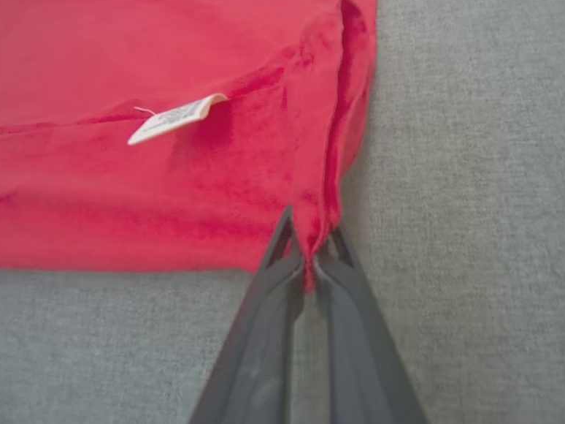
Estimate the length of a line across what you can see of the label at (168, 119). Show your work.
True size ~ 4.3 cm
Endpoints: (133, 133), (227, 98)
Apparent size = sqrt((227 - 133)**2 + (133 - 98)**2) = 100 px
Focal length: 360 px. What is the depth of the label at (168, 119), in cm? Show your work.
Distance = focal length * true size / apparent size = 360 * 4.3 / 100 = 15.5 cm
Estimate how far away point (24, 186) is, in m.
0.162
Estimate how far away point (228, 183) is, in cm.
14.4
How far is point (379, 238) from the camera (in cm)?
12.3
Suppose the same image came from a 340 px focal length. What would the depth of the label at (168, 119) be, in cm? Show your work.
Distance = focal length * true size / apparent size = 340 * 4.3 / 100 = 14.6 cm
